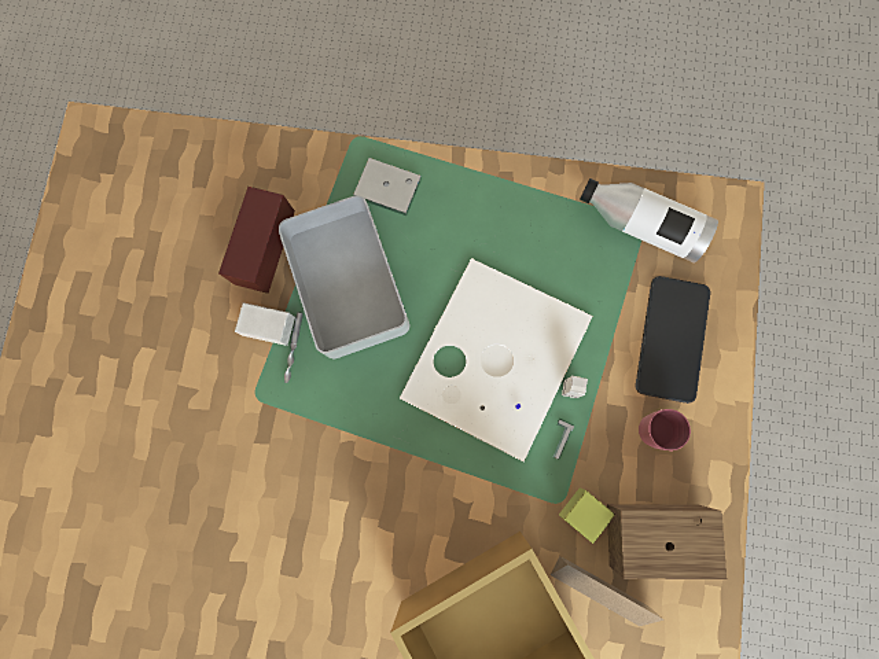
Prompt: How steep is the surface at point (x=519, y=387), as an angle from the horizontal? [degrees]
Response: roughly 0 deg

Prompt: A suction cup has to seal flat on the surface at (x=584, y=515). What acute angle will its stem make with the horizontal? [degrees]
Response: roughly 90 deg

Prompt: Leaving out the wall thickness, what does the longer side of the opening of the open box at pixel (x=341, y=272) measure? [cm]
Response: roughly 18 cm

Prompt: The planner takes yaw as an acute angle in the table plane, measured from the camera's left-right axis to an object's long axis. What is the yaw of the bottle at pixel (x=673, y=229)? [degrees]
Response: roughly 26 deg

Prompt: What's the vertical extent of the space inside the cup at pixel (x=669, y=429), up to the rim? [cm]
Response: roughly 5 cm

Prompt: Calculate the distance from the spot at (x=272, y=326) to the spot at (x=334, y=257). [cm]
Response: roughly 12 cm

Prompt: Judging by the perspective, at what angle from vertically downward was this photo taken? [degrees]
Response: roughly 10 deg

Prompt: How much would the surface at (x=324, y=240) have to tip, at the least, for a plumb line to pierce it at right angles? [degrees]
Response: roughly 0 deg

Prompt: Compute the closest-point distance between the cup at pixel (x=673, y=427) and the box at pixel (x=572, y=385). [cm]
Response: roughly 8 cm

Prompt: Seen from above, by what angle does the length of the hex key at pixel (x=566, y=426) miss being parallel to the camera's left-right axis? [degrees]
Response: roughly 65 deg

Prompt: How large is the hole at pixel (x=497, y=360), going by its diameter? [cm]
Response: roughly 4 cm

